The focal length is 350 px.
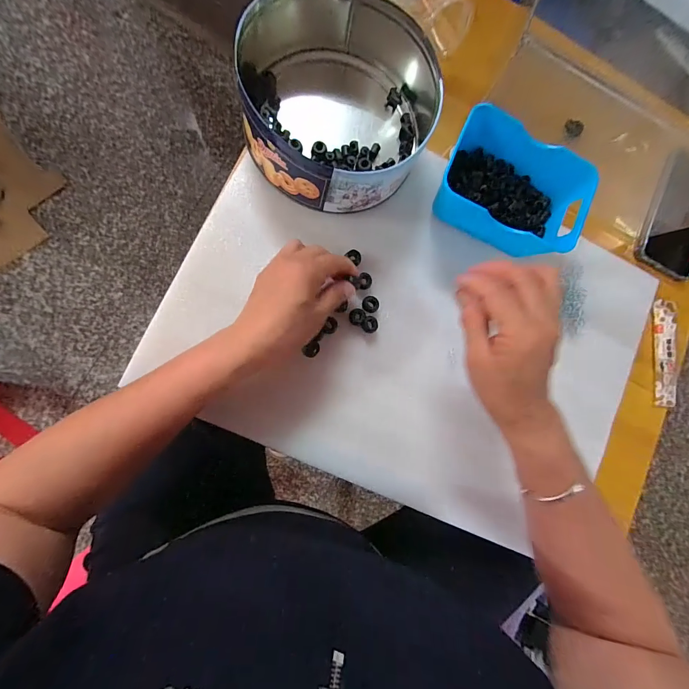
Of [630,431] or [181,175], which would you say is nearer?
[630,431]

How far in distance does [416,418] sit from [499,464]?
9.3 cm

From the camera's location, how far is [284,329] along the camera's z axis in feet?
0.931

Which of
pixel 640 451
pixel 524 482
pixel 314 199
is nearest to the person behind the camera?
pixel 524 482

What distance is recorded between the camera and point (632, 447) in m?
0.442

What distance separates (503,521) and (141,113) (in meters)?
1.134

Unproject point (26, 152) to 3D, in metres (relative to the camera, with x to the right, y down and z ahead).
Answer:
(-0.765, -0.462, 0.842)

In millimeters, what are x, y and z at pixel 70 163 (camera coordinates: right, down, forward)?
(-667, -441, 853)

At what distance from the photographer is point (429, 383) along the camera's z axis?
37.7 centimetres

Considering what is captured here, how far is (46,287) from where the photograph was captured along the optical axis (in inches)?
31.91

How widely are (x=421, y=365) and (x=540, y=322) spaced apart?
145 millimetres

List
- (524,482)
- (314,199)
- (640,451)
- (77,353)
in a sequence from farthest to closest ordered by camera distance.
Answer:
1. (77,353)
2. (640,451)
3. (314,199)
4. (524,482)

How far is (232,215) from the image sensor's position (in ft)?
1.169

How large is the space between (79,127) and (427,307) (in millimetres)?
1008

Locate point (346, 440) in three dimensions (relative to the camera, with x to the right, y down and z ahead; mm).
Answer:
(2, 102, 373)

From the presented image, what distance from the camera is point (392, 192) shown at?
384 millimetres

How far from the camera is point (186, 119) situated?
877mm

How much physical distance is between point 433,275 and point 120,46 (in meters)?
1.073

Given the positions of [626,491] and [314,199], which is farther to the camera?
[626,491]

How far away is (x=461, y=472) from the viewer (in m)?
0.366

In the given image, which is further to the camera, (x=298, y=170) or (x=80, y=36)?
(x=80, y=36)

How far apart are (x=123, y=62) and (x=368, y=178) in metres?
0.981

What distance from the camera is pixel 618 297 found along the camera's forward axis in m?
0.420
